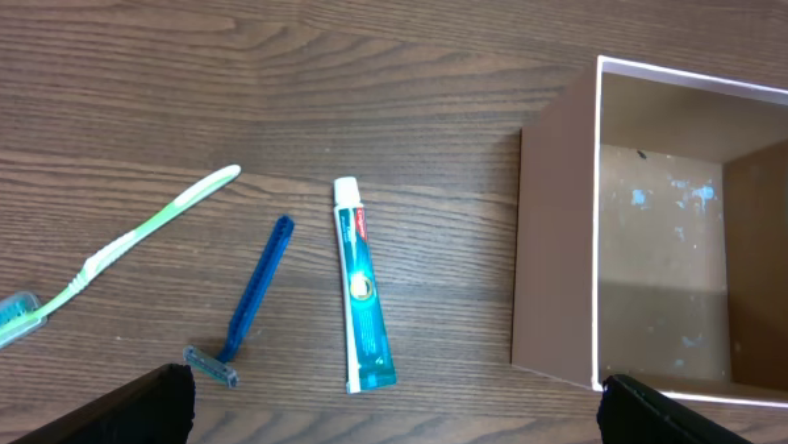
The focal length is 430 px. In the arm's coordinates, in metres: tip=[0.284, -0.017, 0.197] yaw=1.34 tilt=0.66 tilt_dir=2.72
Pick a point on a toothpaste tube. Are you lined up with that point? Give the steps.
Toothpaste tube: pixel (371, 373)
Going straight down, the gripper lands at: (348, 343)
Error right in the image ≈ 0.016 m
Error up in the image ≈ -0.019 m
Image right, in the arm's axes = (cos(yaw), sin(yaw)) = (cos(1.34), sin(1.34)) = (0.229, 0.973)
Image up, in the arm's axes = (-sin(yaw), cos(yaw)) = (-0.973, 0.229)
Move = error right · image right + error up · image up = 0.016 · (0.229, 0.973) + (-0.019) · (-0.973, 0.229) = (0.022, 0.011) m
Goal = tip + move = (0.284, -0.017) + (0.022, 0.011) = (0.306, -0.006) m
Length of the move = √(0.022² + 0.011²) = 0.025 m
Lined up (within 0.02 m)? 0.025 ≥ 0.02, so no
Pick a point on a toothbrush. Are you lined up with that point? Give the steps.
Toothbrush: pixel (15, 316)
Going straight down, the gripper lands at: (348, 343)
Error right in the image ≈ -0.204 m
Error up in the image ≈ 0.015 m
Image right, in the arm's axes = (cos(yaw), sin(yaw)) = (cos(1.34), sin(1.34)) = (0.229, 0.973)
Image up, in the arm's axes = (-sin(yaw), cos(yaw)) = (-0.973, 0.229)
Move = error right · image right + error up · image up = -0.204 · (0.229, 0.973) + 0.015 · (-0.973, 0.229) = (-0.061, -0.195) m
Goal = tip + move = (0.284, -0.017) + (-0.061, -0.195) = (0.223, -0.212) m
Length of the move = √((-0.061)² + (-0.195)²) = 0.204 m
Lined up (within 0.02 m)? 0.204 ≥ 0.02, so no
